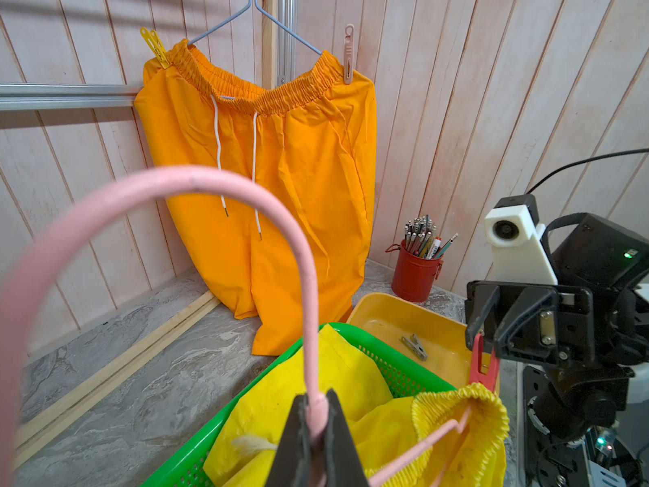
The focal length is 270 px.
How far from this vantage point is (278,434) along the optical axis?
0.882ft

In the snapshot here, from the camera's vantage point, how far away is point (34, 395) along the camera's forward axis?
0.390 metres

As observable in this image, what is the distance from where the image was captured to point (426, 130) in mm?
670

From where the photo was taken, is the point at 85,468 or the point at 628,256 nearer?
the point at 628,256

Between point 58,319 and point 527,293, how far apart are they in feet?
2.307

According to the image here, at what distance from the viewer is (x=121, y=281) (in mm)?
556

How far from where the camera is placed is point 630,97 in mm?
496

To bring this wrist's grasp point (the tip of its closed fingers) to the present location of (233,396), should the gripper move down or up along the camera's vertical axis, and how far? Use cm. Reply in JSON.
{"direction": "down", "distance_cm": 17.2}

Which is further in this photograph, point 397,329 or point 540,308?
point 397,329

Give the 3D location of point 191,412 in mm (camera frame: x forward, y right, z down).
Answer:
(392, -197, 235)

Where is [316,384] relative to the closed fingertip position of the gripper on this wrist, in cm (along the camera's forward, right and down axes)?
(-1.1, 0.1, -1.2)

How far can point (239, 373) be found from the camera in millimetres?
450

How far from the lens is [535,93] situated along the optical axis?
21.87 inches

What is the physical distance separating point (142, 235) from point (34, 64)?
11.76 inches

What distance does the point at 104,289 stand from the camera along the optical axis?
1.738 ft

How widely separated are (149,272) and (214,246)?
0.202 metres

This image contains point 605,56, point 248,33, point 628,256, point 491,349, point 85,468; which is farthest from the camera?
point 248,33

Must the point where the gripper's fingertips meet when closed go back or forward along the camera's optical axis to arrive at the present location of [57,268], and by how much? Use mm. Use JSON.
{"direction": "back", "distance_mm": 48}

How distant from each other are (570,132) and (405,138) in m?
0.315

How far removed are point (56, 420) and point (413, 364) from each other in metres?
0.494

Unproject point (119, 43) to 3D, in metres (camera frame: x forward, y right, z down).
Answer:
(0.456, -0.349, -0.317)

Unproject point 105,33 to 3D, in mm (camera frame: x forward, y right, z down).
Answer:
(437, -357, -320)

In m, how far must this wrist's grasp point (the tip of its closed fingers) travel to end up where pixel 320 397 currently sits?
0.015

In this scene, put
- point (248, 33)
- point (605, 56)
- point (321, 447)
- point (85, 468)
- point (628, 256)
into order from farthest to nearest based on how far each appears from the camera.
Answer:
1. point (248, 33)
2. point (605, 56)
3. point (85, 468)
4. point (628, 256)
5. point (321, 447)

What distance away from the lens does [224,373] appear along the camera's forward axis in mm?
447

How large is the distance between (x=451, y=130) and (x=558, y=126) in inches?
7.54

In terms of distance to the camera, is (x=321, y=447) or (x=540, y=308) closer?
(x=321, y=447)
